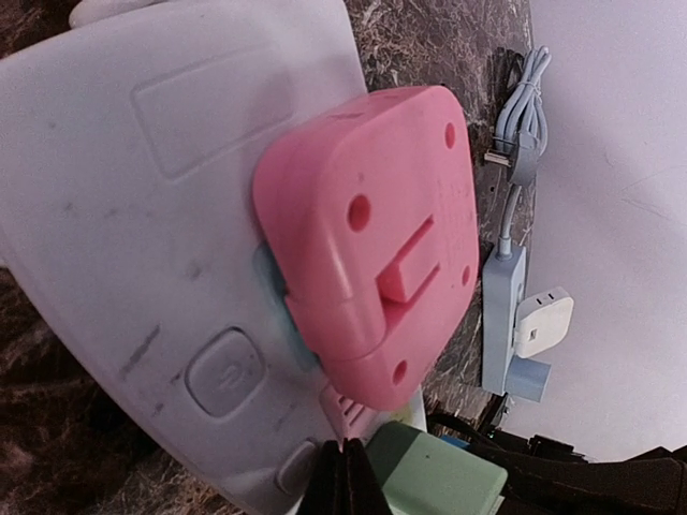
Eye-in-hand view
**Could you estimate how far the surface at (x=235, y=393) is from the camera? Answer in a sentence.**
The distance from the camera to the surface at (x=235, y=393) is 2.5in.

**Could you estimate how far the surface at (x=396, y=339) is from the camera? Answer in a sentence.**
The distance from the camera to the surface at (x=396, y=339) is 2.9in.

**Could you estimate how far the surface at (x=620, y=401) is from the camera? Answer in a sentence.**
The distance from the camera to the surface at (x=620, y=401) is 19.0in.

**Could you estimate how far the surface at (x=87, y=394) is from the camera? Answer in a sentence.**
The distance from the camera to the surface at (x=87, y=394) is 2.7in.

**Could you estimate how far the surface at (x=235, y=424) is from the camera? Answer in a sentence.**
The distance from the camera to the surface at (x=235, y=424) is 2.6in.

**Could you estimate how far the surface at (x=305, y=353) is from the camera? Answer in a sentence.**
The distance from the camera to the surface at (x=305, y=353) is 3.0in.

